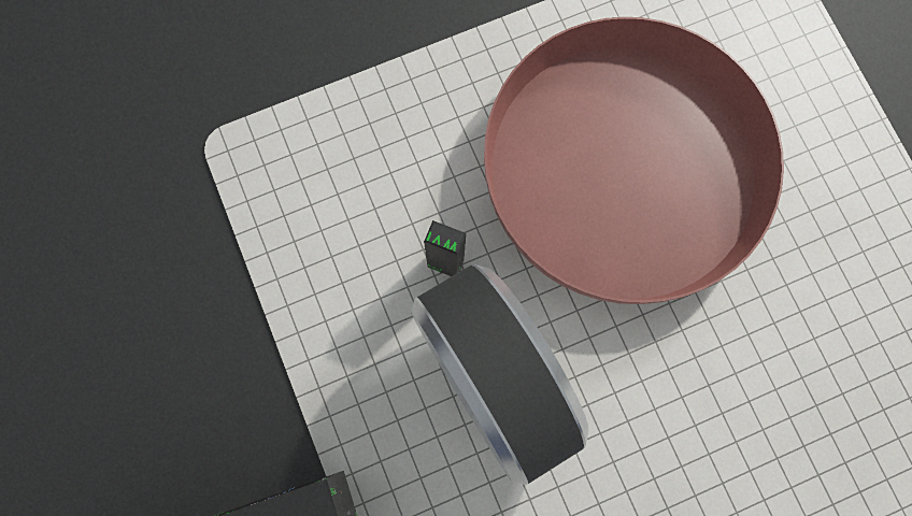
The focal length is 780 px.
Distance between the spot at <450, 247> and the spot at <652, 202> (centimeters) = 11 cm
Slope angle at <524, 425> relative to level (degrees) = 28 deg
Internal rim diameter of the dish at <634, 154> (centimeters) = 13 cm
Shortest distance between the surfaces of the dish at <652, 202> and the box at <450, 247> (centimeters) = 2 cm
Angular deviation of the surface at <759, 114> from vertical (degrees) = 6 deg
